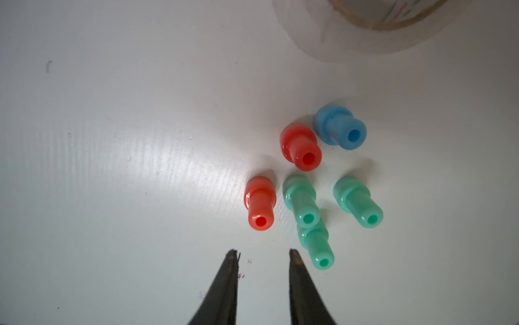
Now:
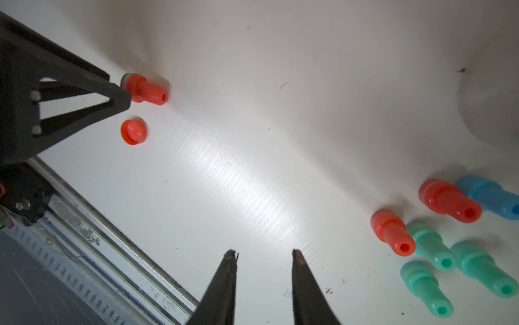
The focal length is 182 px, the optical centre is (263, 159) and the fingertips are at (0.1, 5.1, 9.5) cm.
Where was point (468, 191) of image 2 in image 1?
[318, 127]
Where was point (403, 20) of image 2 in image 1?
out of view
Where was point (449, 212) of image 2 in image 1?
[295, 162]
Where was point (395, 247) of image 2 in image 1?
[252, 223]
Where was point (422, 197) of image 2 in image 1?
[281, 150]
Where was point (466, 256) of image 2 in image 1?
[343, 193]
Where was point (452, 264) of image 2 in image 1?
[315, 218]
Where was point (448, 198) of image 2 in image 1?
[293, 147]
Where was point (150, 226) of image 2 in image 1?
out of view
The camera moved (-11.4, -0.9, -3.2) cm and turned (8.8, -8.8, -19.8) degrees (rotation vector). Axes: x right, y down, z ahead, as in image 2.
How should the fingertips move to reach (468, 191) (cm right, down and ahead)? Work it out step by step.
Same point in image 1: (318, 127)
Lens distortion: small
With the camera's turn undone = (318, 127) rotated by (-8.8, 8.8, 19.8) degrees = (353, 180)
Disparity in x = 353 - 468 = -115 px
Pixels from centre = 353 - 263 = 90 px
Depth = (focal length × move right - pixels from centre × move ahead) / disparity = (182 × (-11.4) - 90 × (-3.2)) / (-115) = (-2074.8 - (-288)) / (-115) = -1786.8 / (-115) = 15.5 cm
Right of the camera = (x - centre x) × depth / focal length = (468 - 263) × 15.5 / 182 = 17.5 cm
Down from the camera = (y - centre y) × depth / focal length = (191 - 159) × 15.5 / 182 = 2.7 cm
From the fingertips = (right, down, depth) - fingertips = (17.5, 2.7, 15.5) - (0.1, 5.1, 9.5) = (17.4, -2.4, 6.0) cm
Between the fingers? no
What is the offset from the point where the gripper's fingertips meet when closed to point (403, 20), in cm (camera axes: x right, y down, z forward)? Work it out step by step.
Same point in image 1: out of view, so can't triangulate
Depth ≈ 15.1 cm
Right of the camera ≈ 11.6 cm
Down from the camera ≈ -10.8 cm
From the fingertips = (right, down, depth) - fingertips = (11.6, -10.8, 15.1) - (0.1, 5.1, 9.5) = (11.5, -15.9, 5.6) cm
Between the fingers? no
